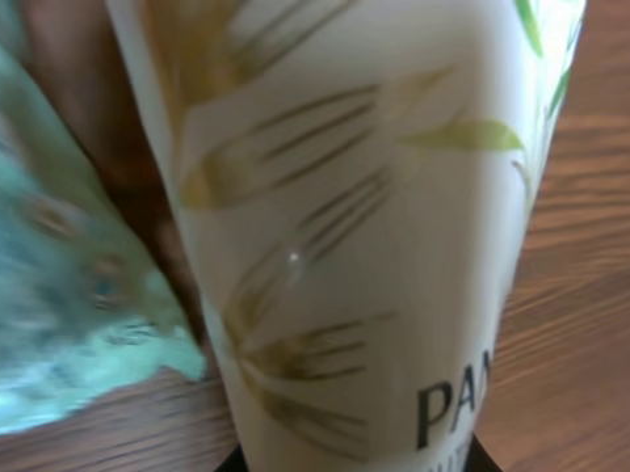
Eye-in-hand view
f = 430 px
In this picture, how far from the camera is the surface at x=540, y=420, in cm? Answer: 19.9
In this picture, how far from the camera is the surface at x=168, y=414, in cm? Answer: 14.2
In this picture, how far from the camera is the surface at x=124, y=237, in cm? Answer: 11.4
